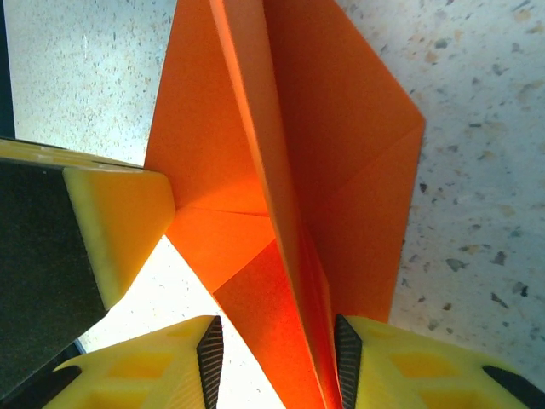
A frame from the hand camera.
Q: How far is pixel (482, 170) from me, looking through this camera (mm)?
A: 78 mm.
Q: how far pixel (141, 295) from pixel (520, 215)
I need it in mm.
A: 219 mm.
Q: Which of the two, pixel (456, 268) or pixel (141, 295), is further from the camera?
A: Pixel (141, 295).
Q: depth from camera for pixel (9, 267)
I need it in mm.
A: 66 mm.
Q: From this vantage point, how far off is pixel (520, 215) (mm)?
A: 74 mm.
